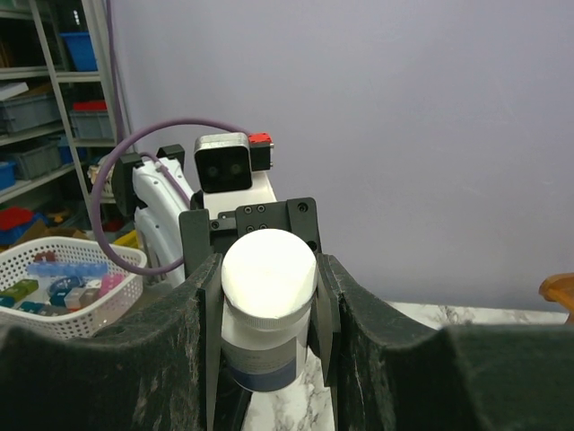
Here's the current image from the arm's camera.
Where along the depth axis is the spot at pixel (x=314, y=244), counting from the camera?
246mm.
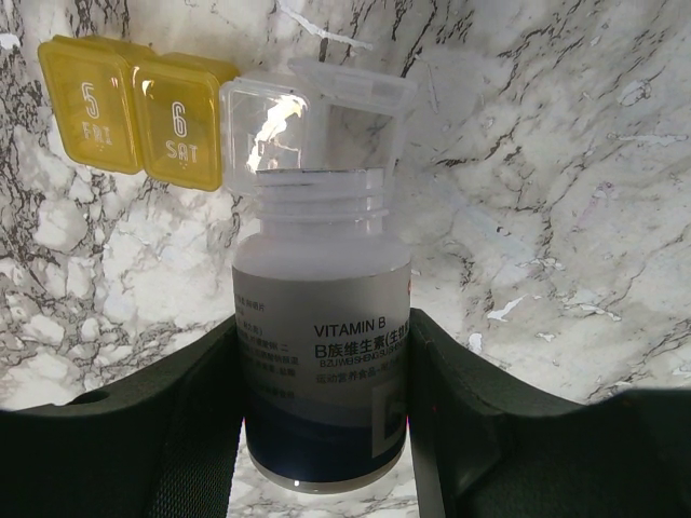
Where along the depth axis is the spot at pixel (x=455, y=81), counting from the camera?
136mm.
